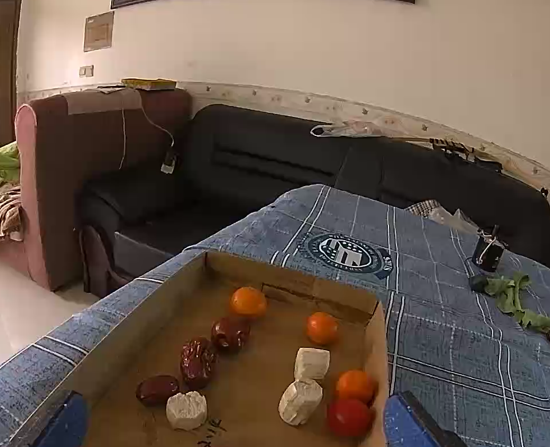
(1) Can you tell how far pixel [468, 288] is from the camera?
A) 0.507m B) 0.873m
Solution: A
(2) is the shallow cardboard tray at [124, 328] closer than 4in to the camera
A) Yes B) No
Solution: B
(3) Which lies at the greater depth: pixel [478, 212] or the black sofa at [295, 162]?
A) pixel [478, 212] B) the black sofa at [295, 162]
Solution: B
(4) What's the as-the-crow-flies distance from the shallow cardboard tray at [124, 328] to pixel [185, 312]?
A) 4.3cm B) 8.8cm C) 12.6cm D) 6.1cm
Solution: B
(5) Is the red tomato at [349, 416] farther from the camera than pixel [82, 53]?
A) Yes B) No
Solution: B
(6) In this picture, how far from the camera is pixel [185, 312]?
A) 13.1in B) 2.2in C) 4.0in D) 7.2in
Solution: A
